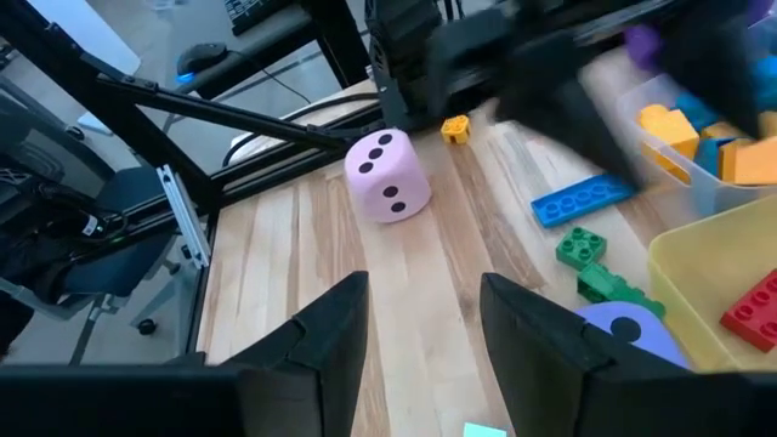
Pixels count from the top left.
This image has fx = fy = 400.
Operator: If the robot finishes with the green block seen at (x=580, y=248) and moves on to the pink die seen at (x=384, y=171), is its sideways motion in the image to the right or left?
(A) left (B) right
Robot: A
Operator: Suppose a laser rangefinder on the camera measures both. Which reflection returns later, the red block seen at (x=748, y=319) or the pink die seen at (x=384, y=171)?
(A) the pink die (B) the red block
Robot: A
Operator: If the small yellow block seen at (x=454, y=131) started tipping sideways toward the red block seen at (x=748, y=319), which side of the small yellow block seen at (x=454, y=131), left or right as the camera sees it, would need a brace?
(A) left (B) right
Robot: B
Operator: Which side of the blue block seen at (x=600, y=192), right or left from the camera's view, is farther from the small yellow block seen at (x=454, y=131) for a hand to reach in?
(A) left (B) right
Robot: B
Operator: Does nudging the green block seen at (x=580, y=248) on its right side, as the camera sees it, move it farther or closer, relative to the red block seen at (x=748, y=319)?
(A) farther (B) closer
Robot: A
Operator: If this photo were flipped upside down, would the red block seen at (x=748, y=319) appear below the small yellow block seen at (x=454, y=131)?
(A) no (B) yes
Robot: A
